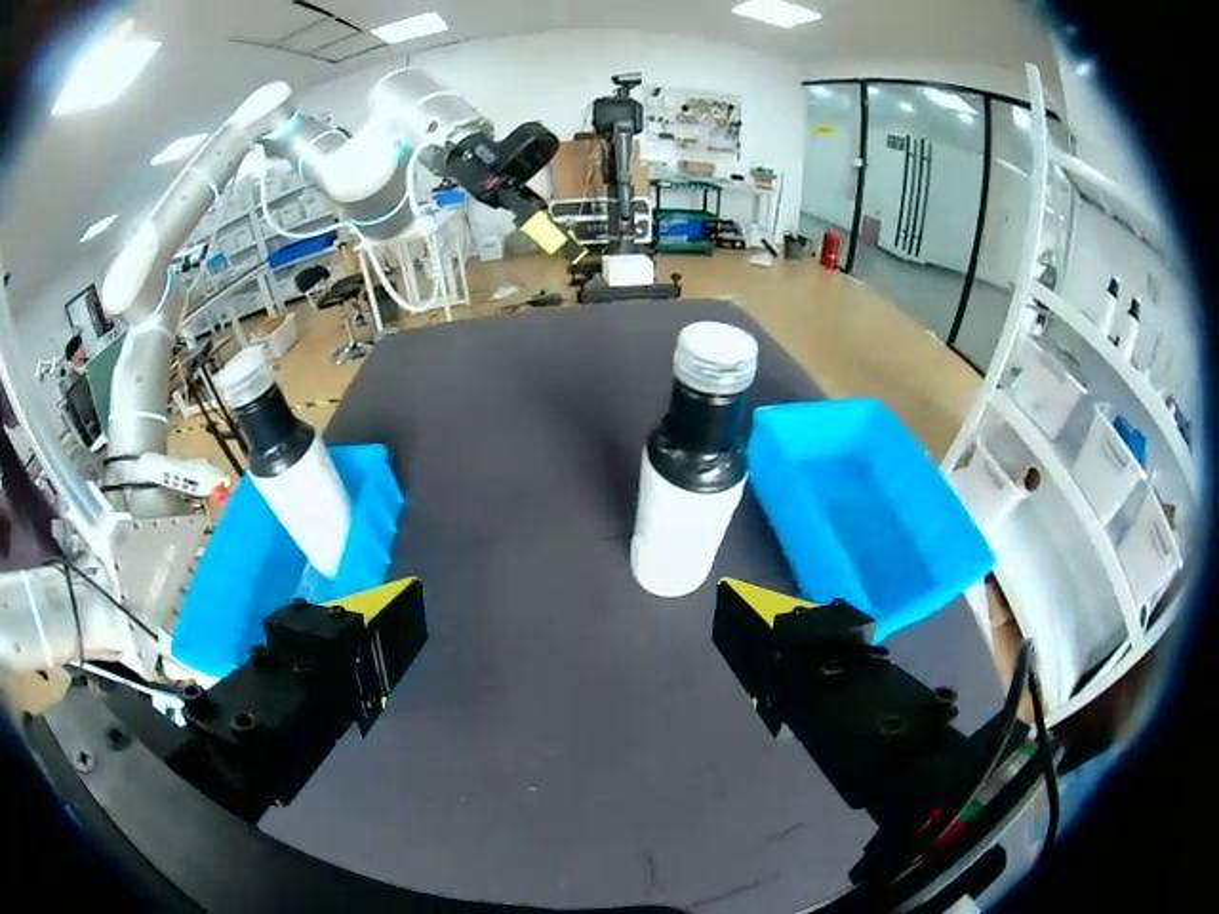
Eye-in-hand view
### Does the bottle at (692, 476) measure wider than 4.8 in across?
no

### how far away is the grey cap at (717, 353) from the camera in this shot
Round it.
7 in

